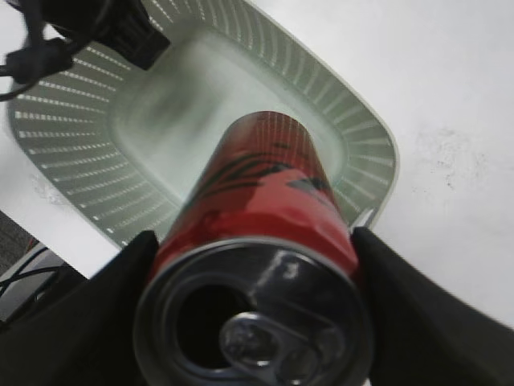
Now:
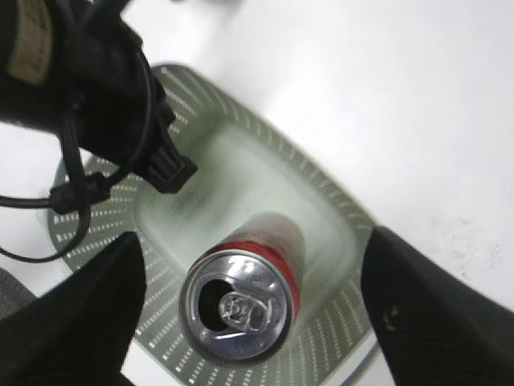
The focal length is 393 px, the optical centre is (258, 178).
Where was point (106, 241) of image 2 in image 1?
[76, 148]
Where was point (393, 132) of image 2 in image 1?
[381, 36]
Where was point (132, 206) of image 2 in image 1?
[106, 120]
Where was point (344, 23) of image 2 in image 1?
out of view
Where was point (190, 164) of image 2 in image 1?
[162, 35]
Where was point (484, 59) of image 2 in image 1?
out of view
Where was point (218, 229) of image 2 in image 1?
[197, 143]
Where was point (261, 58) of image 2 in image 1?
out of view
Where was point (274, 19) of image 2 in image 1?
out of view
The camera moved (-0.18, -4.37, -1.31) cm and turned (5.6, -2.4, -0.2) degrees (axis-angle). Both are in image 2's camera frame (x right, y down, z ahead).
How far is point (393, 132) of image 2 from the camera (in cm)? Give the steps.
Same point in image 1: (381, 36)
Lens distortion: small
Corrected for the turn = (381, 36) rotated by (-5.6, 2.4, 0.2) degrees = (396, 77)
Disparity in y = 77 - 132 = -55 px
Pixels from centre = 77 - 178 = -101 px
Depth = (focal length * move down - pixels from centre * move ahead) / disparity = (393 * (-4.37) - (-101) * (-1.31)) / (-55) = (-1717.41 - 132.31) / (-55) = -1849.72 / (-55) = 33.6 cm
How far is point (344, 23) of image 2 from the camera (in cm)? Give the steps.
Same point in image 1: out of view, so can't triangulate
Depth by eye: about 34.5 cm
